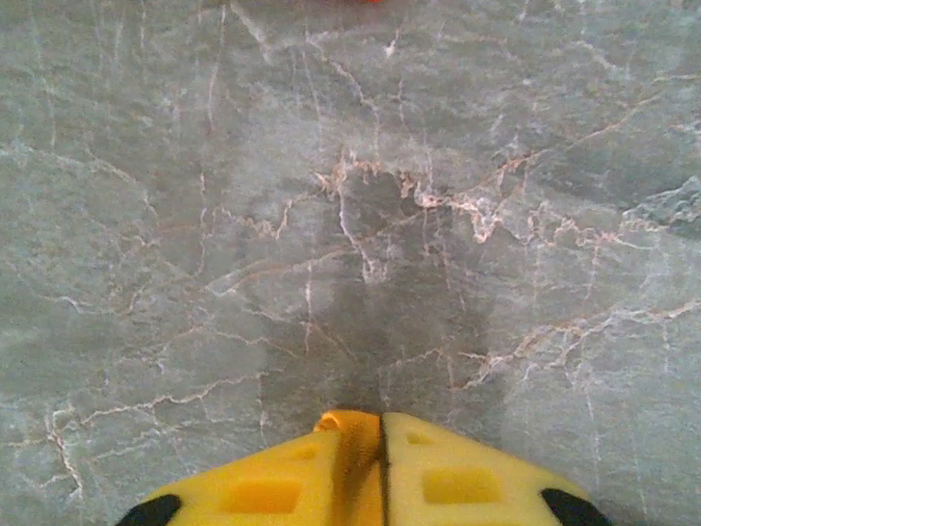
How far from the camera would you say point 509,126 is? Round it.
4 inches
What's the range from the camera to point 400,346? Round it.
4 inches
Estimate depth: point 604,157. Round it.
4 inches
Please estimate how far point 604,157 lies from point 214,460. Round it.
4 inches
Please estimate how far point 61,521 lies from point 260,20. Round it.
5 inches
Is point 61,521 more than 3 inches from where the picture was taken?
Yep
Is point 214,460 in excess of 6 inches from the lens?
Nope
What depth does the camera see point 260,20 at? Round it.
4 inches
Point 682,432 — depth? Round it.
4 inches
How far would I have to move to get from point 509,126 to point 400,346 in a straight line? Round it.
2 inches
